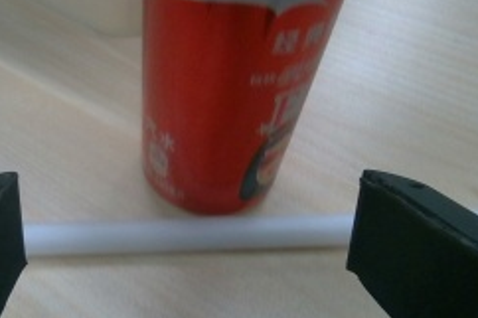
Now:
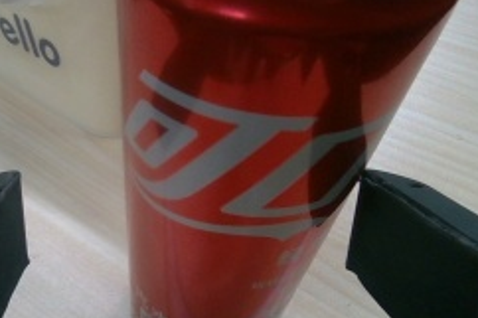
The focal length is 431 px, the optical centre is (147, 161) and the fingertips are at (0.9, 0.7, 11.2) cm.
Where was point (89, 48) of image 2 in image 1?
out of view
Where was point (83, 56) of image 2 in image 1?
out of view
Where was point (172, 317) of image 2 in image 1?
[178, 141]
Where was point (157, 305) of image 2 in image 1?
[164, 128]
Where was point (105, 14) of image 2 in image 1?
out of view
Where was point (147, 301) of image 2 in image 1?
[156, 128]
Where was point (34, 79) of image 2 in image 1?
out of view
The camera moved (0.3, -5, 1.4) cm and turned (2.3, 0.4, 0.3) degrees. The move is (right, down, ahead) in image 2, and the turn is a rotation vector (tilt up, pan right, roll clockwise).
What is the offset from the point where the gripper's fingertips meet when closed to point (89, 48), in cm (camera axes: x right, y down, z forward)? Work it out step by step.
Same point in image 1: out of view, so can't triangulate
Estimated depth ~ 19.7 cm
Right of the camera = (x - centre x) * depth / focal length = (89 - 147) * 19.7 / 431 = -2.7 cm
Down from the camera = (y - centre y) * depth / focal length = (48 - 161) * 19.7 / 431 = -5.2 cm
Offset = (right, down, depth) - fingertips = (-2.7, -5.2, 19.7) - (0.9, 0.7, 11.2) = (-3.6, -5.9, 8.5) cm
Would the fingertips close on that exact spot? no
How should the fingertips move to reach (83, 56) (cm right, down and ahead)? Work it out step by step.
Same point in image 1: out of view, so can't triangulate
Estimated depth ~ 20.2 cm
Right of the camera = (x - centre x) * depth / focal length = (83 - 147) * 20.2 / 431 = -3.0 cm
Down from the camera = (y - centre y) * depth / focal length = (56 - 161) * 20.2 / 431 = -4.9 cm
Offset = (right, down, depth) - fingertips = (-3.0, -4.9, 20.2) - (0.9, 0.7, 11.2) = (-3.9, -5.6, 9.0) cm
Would the fingertips close on that exact spot? no
